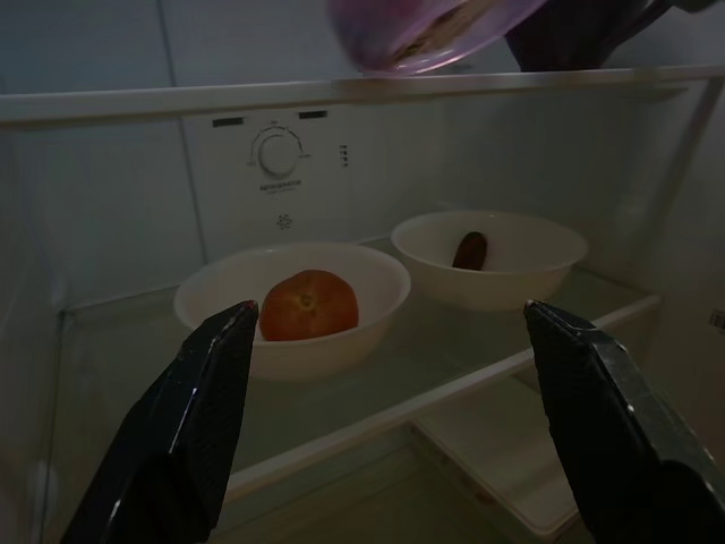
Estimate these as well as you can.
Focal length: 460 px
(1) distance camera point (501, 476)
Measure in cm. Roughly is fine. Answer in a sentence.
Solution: Point (501, 476) sits 44 centimeters from the camera.
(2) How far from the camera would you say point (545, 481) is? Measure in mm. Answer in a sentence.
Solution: Point (545, 481) sits 430 millimeters from the camera.
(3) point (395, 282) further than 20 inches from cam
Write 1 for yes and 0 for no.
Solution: 0
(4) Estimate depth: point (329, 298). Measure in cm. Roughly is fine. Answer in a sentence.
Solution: The range from the camera to point (329, 298) is 30 centimeters.
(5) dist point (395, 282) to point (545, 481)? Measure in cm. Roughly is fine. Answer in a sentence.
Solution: The 3D distance between point (395, 282) and point (545, 481) comes to 26 centimeters.
